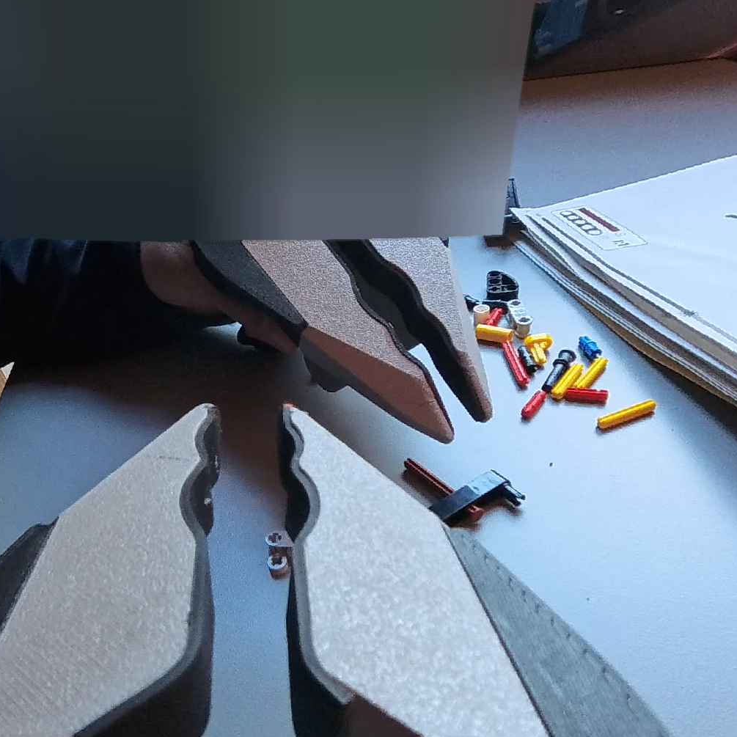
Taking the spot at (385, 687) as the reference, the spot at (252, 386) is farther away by 0.239 metres.
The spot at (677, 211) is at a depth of 0.378 metres.
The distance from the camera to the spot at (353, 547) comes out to 0.089 metres.
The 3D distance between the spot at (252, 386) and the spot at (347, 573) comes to 0.230 metres.
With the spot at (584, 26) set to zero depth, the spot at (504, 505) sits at -0.400 metres.
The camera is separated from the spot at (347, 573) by 0.084 metres.
